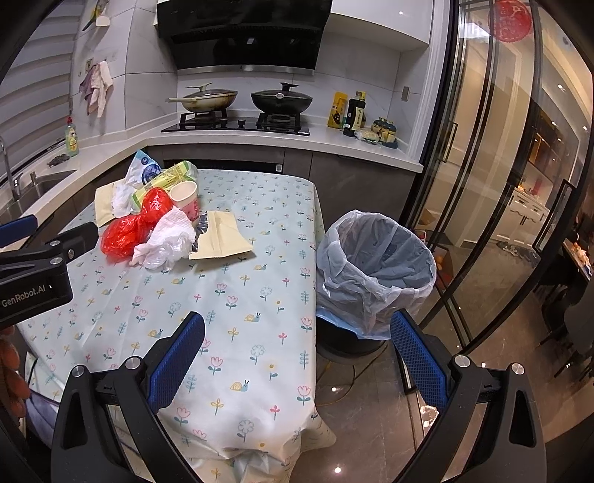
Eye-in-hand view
Looking at this photo, what's the depth of pixel (402, 190)?
A) 211 centimetres B) 50 centimetres C) 102 centimetres
C
I want to know how far pixel (400, 419) is from the camera.
A) 76 centimetres B) 114 centimetres C) 171 centimetres
A
How far does pixel (190, 422) sit from pixel (450, 200)?
A) 56 centimetres B) 30 centimetres C) 103 centimetres D) 16 centimetres
C
Is the separation between pixel (190, 422) and the camera under 10 centimetres?
A) Yes B) No
B
What's the depth of pixel (493, 287) in this frame?
A) 95 centimetres B) 54 centimetres
B
